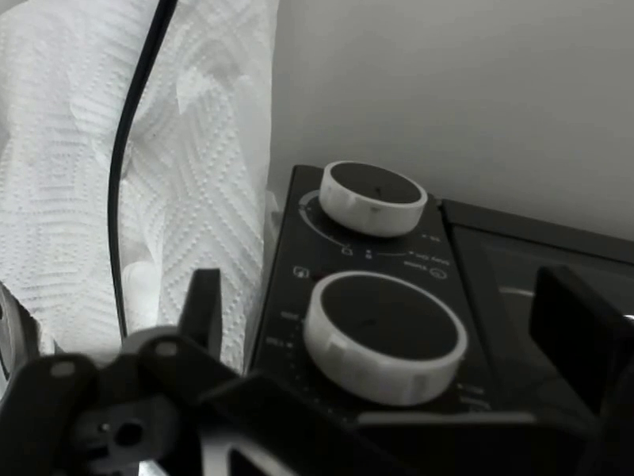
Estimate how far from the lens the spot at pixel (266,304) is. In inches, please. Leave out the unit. 7.3
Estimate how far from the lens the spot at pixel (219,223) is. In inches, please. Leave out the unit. 9.6
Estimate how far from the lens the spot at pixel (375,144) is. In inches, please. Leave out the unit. 12.4
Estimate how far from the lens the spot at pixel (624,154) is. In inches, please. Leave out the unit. 12.4
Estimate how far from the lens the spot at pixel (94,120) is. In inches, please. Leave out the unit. 11.6
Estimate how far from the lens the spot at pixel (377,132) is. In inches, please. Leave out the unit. 12.3
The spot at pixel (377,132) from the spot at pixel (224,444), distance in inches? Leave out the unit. 9.6
